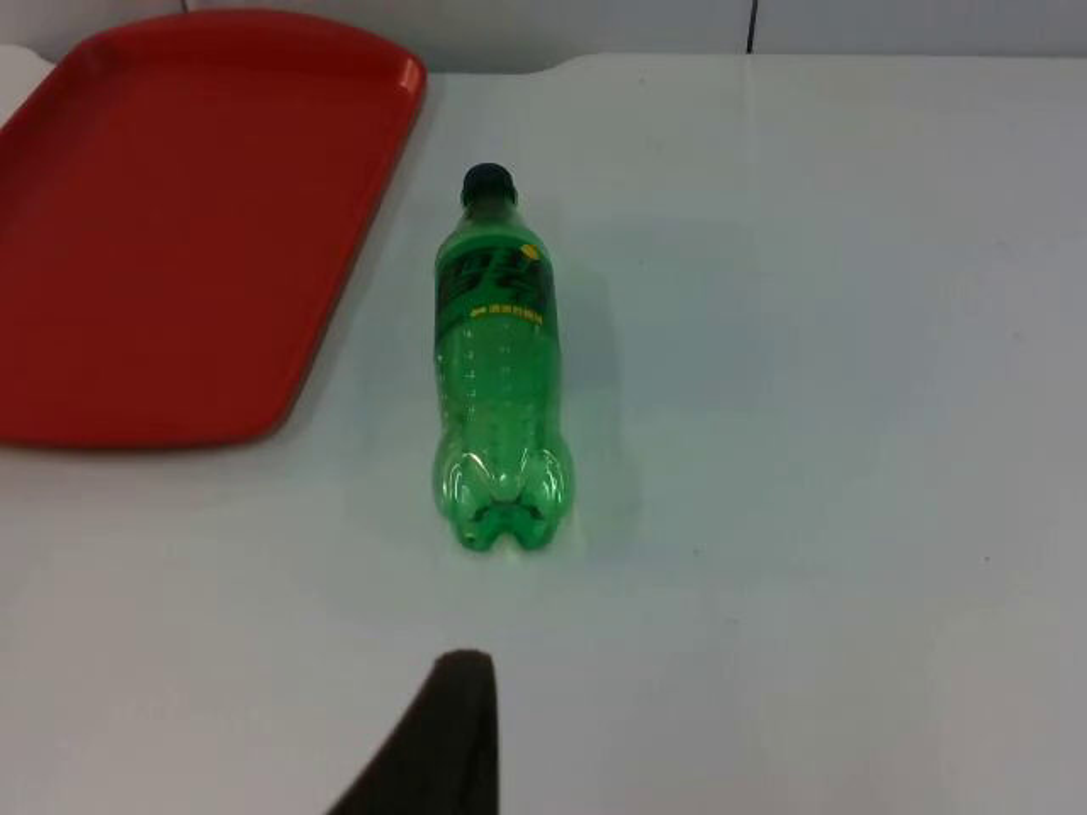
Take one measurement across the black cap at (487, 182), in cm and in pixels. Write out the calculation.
Physical span ≈ 2.6 cm
Edge pixels: (463, 184), (511, 182)
Apparent span = √((511 - 463)² + (184 - 182)²) = 48 px
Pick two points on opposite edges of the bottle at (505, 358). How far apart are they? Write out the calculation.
Physical span ≈ 5.8 cm
Edge pixels: (435, 358), (559, 358)
Apparent span = 559 - 435 = 124 px
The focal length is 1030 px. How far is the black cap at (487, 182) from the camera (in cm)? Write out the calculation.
Distance from the camera = focal length · physical span / apparent span = 1030 · 2.6 / 48 = 55.8 cm
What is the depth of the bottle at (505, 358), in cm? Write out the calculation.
Distance from the camera = focal length · physical span / apparent span = 1030 · 5.8 / 124 = 48.2 cm
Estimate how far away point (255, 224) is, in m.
0.614
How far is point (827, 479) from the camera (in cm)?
48.6
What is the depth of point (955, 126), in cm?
66.8
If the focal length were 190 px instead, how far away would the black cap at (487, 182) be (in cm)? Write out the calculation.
Distance from the camera = focal length · physical span / apparent span = 190 · 2.6 / 48 = 10.3 cm
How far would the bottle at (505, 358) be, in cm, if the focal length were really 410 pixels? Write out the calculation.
Distance from the camera = focal length · physical span / apparent span = 410 · 5.8 / 124 = 19.2 cm
